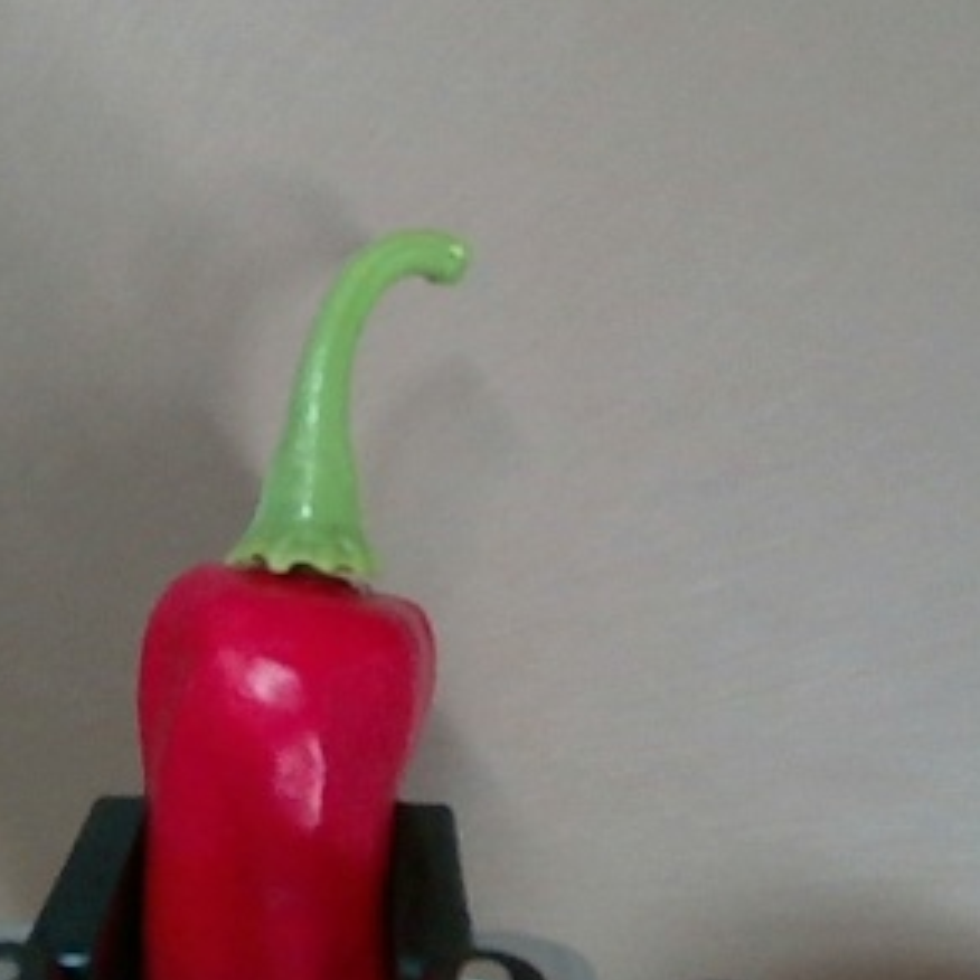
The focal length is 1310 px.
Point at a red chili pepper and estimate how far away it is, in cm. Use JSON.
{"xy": [280, 907], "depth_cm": 13.2}
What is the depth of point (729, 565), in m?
0.19
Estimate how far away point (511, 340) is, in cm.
19.4
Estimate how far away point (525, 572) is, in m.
0.19
